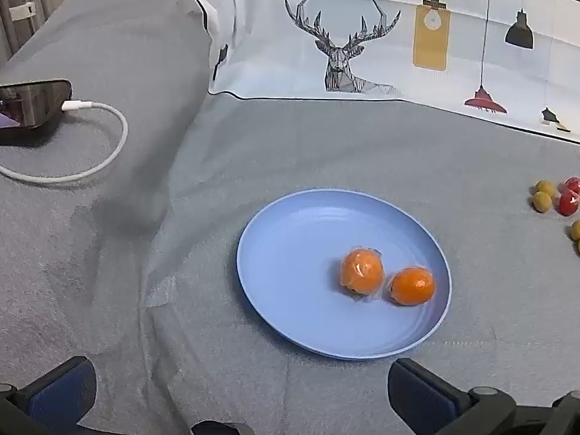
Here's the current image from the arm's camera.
Prompt: Grasp planning: width of the blue plate located at (293, 246)? (Unit: inches) Use a full sentence.
Response: For the blue plate located at (293, 246), the width is 7.8 inches.

Prompt: What's farther from the viewpoint: the blue plate located at (293, 246) or the phone located at (11, 113)? Use a full sentence.
Response: Comparing the blue plate located at (293, 246) with the phone located at (11, 113), the object at greater depth is the blue plate.

Prompt: How far is the round orange located at (413, 287) from me, looking through this camera? (Unit: inches) Use a full sentence.
Response: The camera sees the round orange located at (413, 287) at a depth of 14.8 inches.

